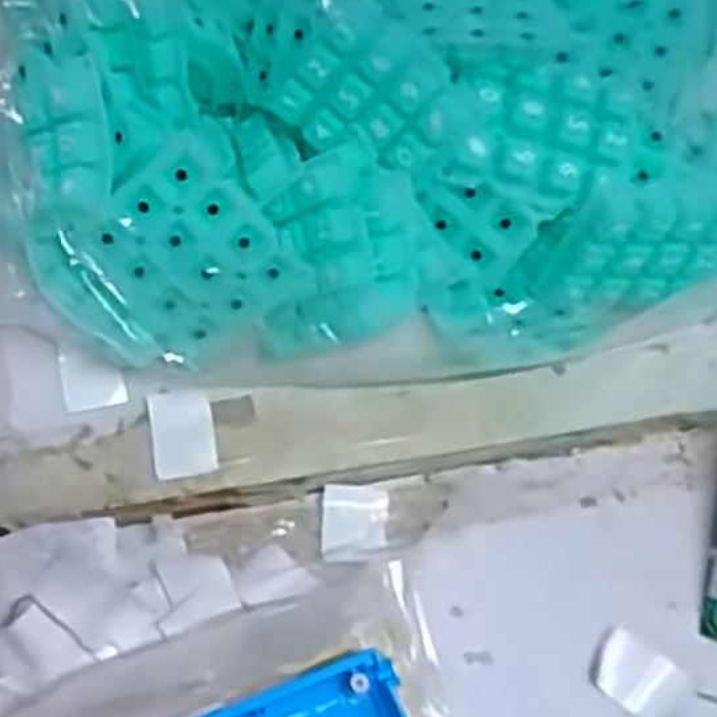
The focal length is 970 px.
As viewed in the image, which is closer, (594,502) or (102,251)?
(102,251)

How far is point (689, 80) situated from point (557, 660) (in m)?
0.199

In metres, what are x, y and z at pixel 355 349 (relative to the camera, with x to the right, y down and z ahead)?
(-0.002, -0.003, 0.331)

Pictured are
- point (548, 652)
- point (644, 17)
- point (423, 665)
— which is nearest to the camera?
point (423, 665)

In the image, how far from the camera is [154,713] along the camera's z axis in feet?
0.837

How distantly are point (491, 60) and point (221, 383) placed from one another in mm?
134

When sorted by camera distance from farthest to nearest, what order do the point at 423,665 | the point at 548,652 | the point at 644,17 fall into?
the point at 644,17
the point at 548,652
the point at 423,665

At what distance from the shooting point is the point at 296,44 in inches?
12.55

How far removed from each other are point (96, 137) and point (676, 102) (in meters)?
0.195

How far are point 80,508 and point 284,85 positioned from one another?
0.496 ft

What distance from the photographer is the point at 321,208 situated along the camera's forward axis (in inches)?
11.92

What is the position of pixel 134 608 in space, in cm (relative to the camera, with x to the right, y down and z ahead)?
(-6.9, 7.7, 29.1)

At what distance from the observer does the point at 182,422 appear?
0.316 meters

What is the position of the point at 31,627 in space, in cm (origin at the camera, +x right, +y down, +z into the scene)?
(-9.6, 7.9, 27.6)

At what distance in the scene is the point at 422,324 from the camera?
33.0cm

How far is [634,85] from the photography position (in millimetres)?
335

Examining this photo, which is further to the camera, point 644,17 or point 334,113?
point 644,17

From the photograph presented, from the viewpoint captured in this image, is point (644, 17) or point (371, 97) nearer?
point (371, 97)

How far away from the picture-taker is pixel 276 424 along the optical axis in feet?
1.051

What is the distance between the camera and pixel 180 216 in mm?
287

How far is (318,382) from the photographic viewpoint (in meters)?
0.329

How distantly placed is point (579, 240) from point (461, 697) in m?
0.147

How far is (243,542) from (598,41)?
205 mm
